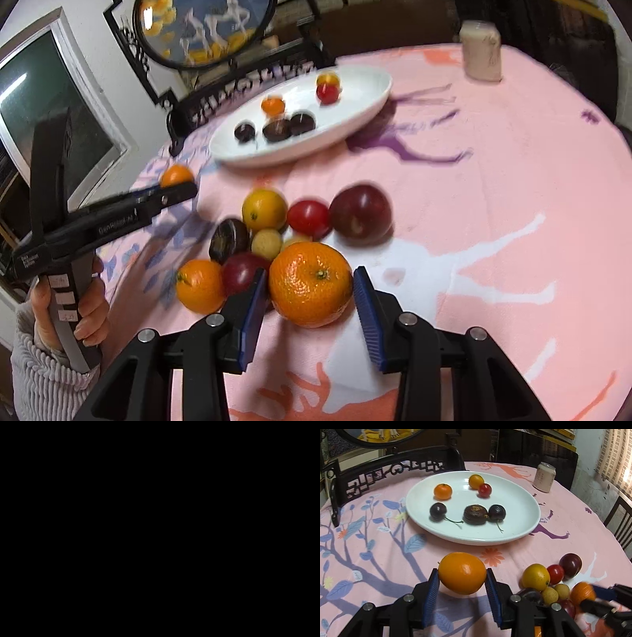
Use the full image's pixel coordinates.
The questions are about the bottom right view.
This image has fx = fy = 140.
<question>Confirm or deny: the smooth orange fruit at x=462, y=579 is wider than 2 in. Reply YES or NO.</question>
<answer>NO</answer>
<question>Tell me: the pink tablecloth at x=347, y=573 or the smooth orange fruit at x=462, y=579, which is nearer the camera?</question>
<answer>the smooth orange fruit</answer>
